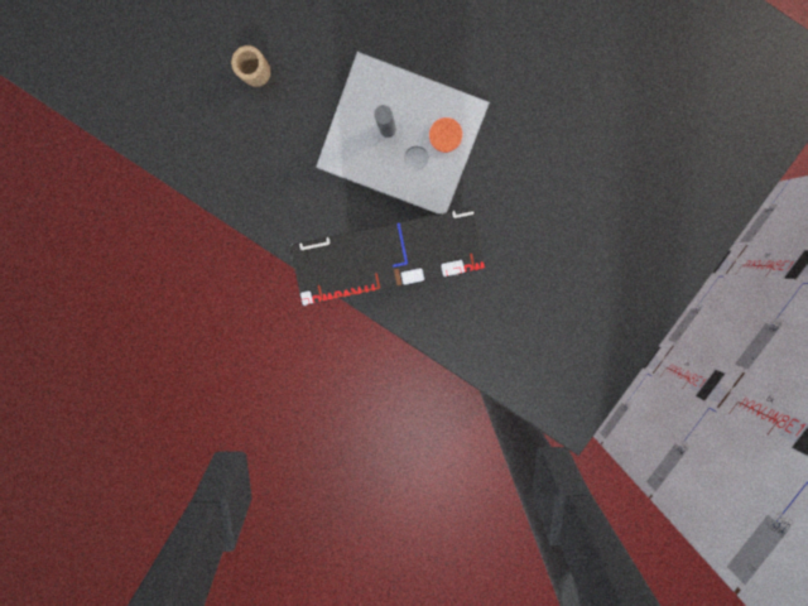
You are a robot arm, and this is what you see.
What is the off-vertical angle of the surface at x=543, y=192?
90 degrees
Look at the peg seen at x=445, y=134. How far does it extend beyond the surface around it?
0.7 cm
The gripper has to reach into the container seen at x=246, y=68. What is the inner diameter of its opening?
2.4 cm
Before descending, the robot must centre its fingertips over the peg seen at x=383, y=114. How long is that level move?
18.5 cm
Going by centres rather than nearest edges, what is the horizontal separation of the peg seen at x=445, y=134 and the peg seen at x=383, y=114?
6.1 cm
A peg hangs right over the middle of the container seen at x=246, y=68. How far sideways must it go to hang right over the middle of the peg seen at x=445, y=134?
21.6 cm
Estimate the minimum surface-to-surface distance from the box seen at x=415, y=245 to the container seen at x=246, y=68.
19.7 cm
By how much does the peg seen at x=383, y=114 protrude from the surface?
6.0 cm
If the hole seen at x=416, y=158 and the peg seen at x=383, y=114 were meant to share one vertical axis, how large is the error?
4.3 cm
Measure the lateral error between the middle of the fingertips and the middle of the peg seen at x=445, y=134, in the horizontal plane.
17.7 cm
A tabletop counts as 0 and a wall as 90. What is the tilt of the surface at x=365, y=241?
0 degrees
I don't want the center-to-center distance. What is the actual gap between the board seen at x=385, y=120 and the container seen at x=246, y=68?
8.2 cm
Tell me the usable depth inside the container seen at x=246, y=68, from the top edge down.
2.6 cm
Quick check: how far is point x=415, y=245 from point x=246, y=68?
37.2 cm
